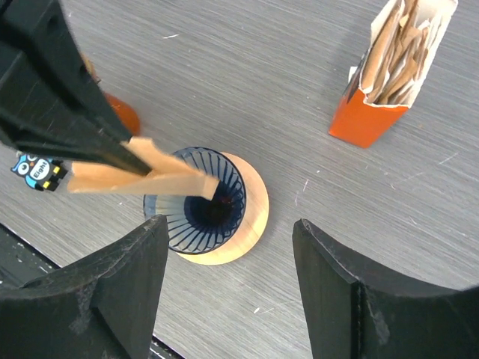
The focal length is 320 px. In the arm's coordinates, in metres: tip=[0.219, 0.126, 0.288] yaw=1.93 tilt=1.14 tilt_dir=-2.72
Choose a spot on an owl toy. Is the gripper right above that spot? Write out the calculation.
Owl toy: at (40, 170)
Where the gripper would land: (259, 252)
Offset right in the image ≈ -0.308 m
Offset up in the image ≈ 0.115 m
Image right, in the arm's axes = (cos(yaw), sin(yaw)) = (cos(1.93), sin(1.93)) = (-0.352, 0.936)
Image up, in the arm's axes = (-sin(yaw), cos(yaw)) = (-0.936, -0.352)
Move = offset right * image right + offset up * image up = -0.308 * (-0.352, 0.936) + 0.115 * (-0.936, -0.352) = (0.001, -0.329) m
Goal = tip + move = (0.219, 0.126) + (0.001, -0.329) = (0.220, -0.203) m
Distance to move = sqrt(0.001^2 + (-0.329)^2) = 0.329 m
Lined up (within 0.02 m)? 0.329 >= 0.02, so no
